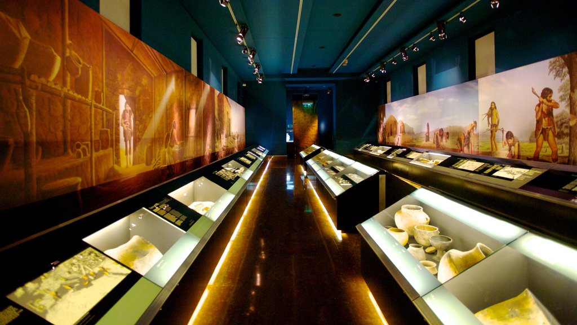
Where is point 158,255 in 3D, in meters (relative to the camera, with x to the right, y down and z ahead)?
(-0.89, 0.63, 1.80)

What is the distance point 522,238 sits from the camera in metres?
1.25

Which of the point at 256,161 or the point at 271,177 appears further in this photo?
the point at 271,177

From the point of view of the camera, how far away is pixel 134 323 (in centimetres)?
116

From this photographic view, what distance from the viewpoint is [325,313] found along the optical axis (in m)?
2.21

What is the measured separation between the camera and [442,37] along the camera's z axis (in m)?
6.10

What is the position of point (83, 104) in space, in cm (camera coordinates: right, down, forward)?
(-178, -50, 228)

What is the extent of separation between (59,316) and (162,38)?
14.2 feet

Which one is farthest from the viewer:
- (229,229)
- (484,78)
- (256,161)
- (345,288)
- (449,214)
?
(256,161)

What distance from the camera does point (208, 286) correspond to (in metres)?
2.62

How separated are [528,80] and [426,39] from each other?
11.5 feet

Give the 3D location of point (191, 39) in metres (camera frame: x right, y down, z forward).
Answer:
(-2.26, -2.88, 6.17)

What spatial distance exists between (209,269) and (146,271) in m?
0.87

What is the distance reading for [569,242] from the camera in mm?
1158

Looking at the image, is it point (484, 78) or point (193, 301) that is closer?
point (193, 301)

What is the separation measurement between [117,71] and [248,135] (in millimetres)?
10709

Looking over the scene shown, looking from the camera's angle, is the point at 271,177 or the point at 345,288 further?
the point at 271,177

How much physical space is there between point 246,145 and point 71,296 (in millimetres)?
12570

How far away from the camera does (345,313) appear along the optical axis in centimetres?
220

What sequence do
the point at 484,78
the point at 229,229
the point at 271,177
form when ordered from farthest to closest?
the point at 271,177, the point at 484,78, the point at 229,229

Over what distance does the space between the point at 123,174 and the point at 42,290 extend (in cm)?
213

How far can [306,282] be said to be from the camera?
2703 mm

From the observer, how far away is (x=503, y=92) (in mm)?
5289
